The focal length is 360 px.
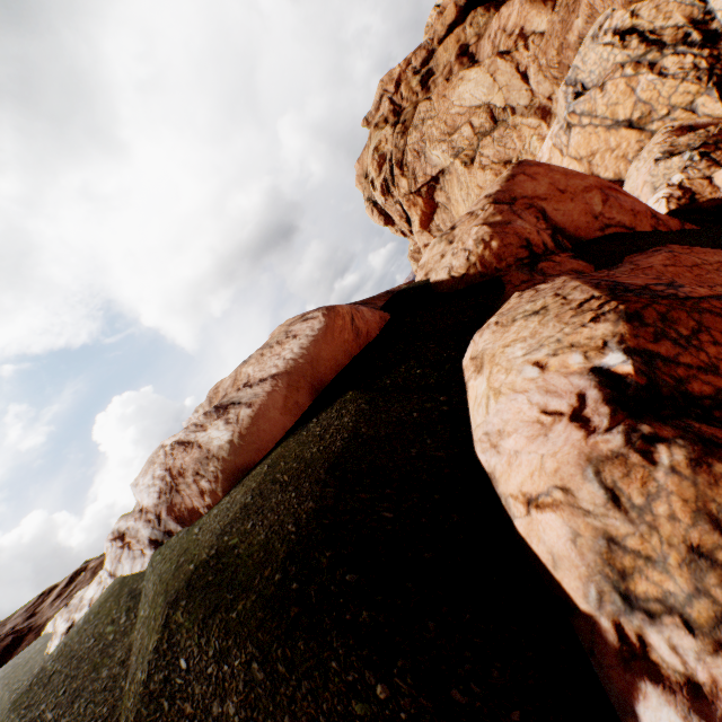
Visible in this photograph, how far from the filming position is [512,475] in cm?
325

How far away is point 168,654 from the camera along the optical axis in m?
3.31

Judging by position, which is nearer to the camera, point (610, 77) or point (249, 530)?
point (249, 530)

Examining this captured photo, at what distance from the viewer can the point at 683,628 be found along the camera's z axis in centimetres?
215

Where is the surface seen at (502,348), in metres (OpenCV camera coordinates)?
(1.61, -0.15, 4.10)

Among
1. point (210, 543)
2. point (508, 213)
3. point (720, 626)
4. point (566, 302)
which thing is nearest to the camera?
point (720, 626)

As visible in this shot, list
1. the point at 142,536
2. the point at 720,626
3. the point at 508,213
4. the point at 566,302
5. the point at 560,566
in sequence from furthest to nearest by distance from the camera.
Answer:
the point at 508,213 → the point at 142,536 → the point at 566,302 → the point at 560,566 → the point at 720,626

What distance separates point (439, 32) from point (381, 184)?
15.1 meters

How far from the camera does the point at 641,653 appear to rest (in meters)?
2.19

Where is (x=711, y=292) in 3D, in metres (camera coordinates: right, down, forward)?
(3.29, -0.64, 3.39)

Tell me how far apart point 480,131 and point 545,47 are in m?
6.93

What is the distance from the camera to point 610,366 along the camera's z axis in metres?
2.95

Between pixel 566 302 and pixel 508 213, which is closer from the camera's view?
pixel 566 302

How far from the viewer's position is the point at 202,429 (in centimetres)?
648

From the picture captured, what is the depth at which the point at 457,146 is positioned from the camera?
34.2 m

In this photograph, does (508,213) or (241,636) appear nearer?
(241,636)

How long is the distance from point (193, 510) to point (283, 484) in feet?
5.53

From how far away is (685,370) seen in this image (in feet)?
9.36

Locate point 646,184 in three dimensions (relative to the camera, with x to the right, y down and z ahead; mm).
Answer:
(11505, -7103, 14523)

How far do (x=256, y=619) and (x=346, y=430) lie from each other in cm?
224

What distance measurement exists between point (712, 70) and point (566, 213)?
18279 mm

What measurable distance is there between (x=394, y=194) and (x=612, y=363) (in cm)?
4253

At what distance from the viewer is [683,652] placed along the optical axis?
209 centimetres
